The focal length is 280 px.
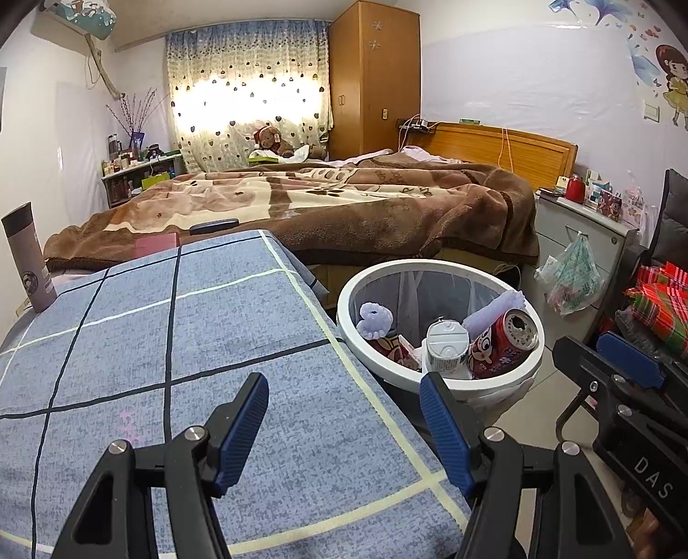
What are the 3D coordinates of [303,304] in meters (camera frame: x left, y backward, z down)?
(0.043, -0.301, 0.027)

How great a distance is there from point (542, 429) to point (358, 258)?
29.15 inches

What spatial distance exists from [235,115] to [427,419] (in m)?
2.82

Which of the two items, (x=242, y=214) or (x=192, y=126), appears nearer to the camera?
(x=242, y=214)

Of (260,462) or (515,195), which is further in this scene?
(515,195)

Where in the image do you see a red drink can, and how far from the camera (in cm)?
(504, 343), 23.6 cm

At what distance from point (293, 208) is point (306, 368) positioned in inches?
28.11

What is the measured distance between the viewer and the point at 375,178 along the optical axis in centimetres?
116.3

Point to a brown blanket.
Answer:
[328, 207]

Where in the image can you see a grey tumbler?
(28, 258)

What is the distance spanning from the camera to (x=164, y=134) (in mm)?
1968

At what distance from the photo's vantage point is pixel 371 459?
0.15 meters

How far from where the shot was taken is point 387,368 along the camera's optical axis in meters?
0.22

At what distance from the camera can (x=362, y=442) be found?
0.17 metres

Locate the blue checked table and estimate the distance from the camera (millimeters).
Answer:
(162, 355), 231 millimeters

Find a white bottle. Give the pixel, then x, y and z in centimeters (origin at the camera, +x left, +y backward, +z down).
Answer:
(446, 348), at (-10.3, -26.6, 6.7)

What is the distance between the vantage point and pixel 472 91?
144.7 centimetres

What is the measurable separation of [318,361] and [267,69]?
2.83 meters

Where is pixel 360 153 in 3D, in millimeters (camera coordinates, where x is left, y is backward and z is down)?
(-129, -2049, -974)

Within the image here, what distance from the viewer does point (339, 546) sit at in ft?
0.33

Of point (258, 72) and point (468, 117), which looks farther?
point (258, 72)

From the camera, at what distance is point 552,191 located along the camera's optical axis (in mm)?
808

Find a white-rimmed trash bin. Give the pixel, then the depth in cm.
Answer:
[495, 386], 19.2 cm
